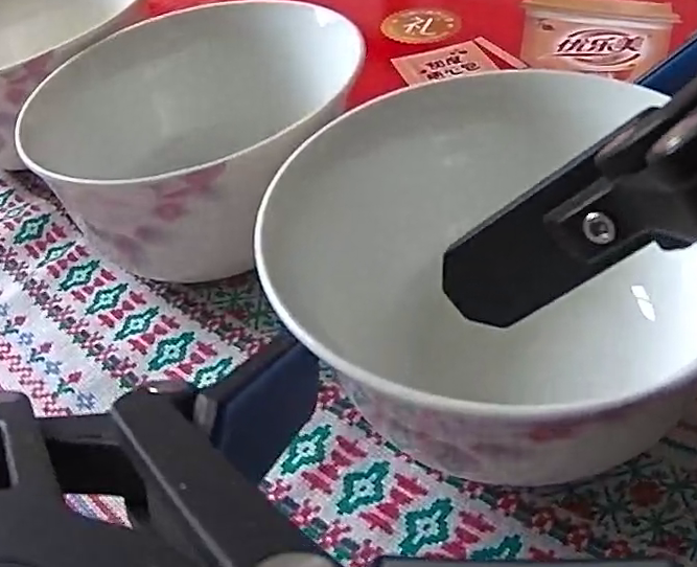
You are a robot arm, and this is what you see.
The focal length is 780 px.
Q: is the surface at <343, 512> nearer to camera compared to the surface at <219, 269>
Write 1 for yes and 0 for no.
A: 1
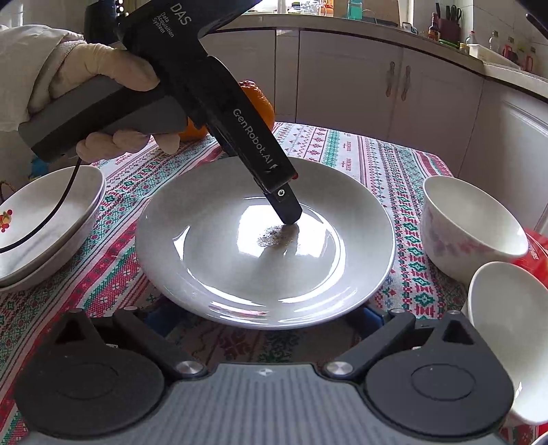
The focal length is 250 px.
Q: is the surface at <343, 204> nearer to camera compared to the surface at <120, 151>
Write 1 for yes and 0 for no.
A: 0
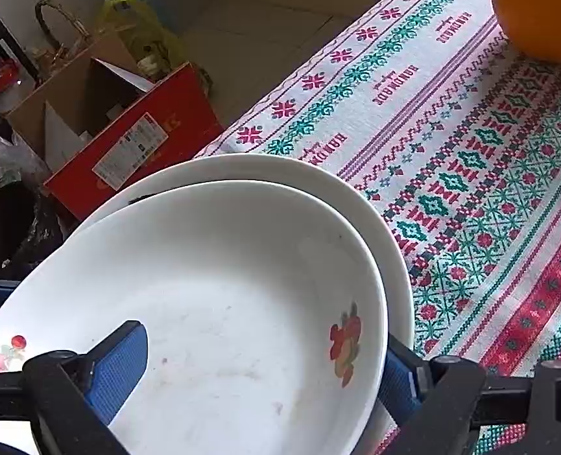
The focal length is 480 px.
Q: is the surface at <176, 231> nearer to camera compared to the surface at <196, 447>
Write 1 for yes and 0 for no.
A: 0
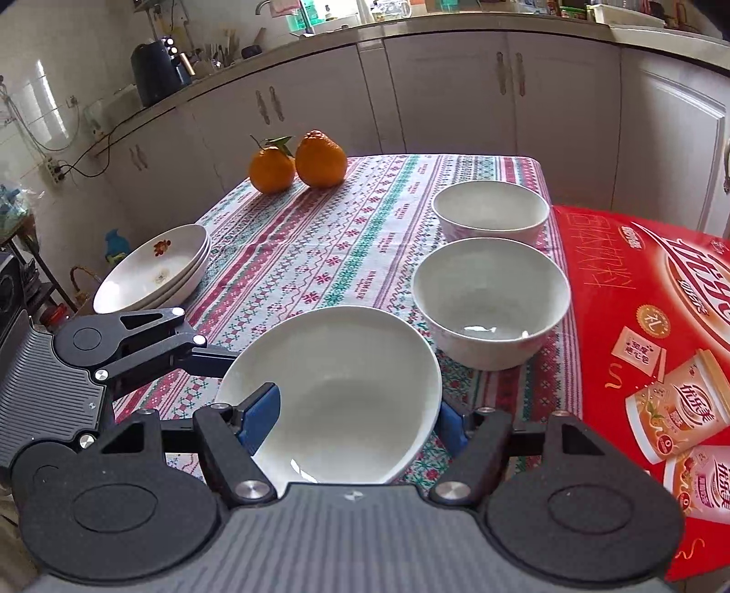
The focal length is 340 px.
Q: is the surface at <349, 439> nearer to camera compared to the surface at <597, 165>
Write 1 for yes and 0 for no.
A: 1
